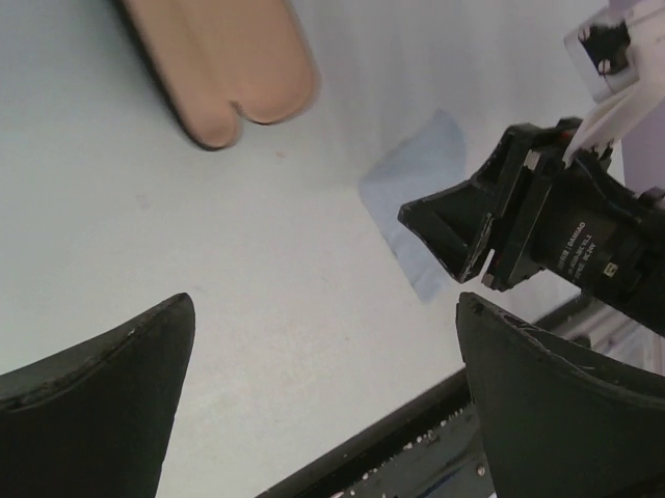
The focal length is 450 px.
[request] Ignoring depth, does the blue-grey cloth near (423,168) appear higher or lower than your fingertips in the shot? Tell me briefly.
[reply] In the shot, the blue-grey cloth near (423,168) appears higher than the fingertips.
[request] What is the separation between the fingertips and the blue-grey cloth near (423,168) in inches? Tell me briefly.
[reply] I'd put it at 11.7 in.
